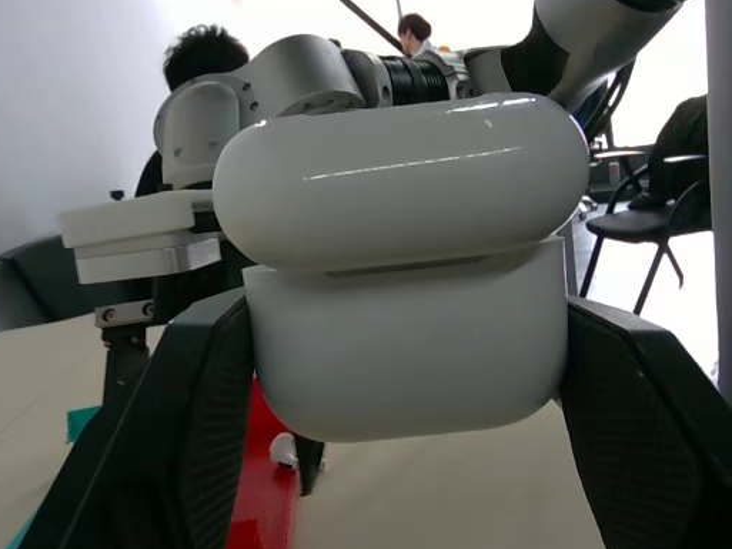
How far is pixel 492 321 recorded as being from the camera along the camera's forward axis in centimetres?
8.3

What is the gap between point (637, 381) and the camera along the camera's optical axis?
2.71 inches

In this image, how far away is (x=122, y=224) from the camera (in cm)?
19.5

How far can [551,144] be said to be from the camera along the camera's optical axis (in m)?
0.077

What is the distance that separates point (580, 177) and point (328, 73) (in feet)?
0.710

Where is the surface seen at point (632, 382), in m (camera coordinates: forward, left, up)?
(0.069, -0.033, -0.013)

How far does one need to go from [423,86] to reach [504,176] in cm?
28.4

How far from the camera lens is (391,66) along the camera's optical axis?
0.327 m

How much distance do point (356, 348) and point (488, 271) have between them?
0.075 ft

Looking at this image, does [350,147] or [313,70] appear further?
[313,70]

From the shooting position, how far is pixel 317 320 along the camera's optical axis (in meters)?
0.086

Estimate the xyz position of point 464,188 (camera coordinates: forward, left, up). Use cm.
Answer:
(7.5, -1.3, 1.1)

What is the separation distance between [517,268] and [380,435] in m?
0.033

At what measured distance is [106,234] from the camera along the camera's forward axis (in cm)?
19.5

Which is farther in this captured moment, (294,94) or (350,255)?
(294,94)

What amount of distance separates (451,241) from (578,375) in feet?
0.098

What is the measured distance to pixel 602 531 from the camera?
80 millimetres

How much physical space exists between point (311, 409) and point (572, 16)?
0.303m

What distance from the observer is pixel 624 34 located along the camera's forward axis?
306 mm

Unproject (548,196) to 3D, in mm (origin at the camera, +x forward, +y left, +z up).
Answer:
(76, -25, 11)
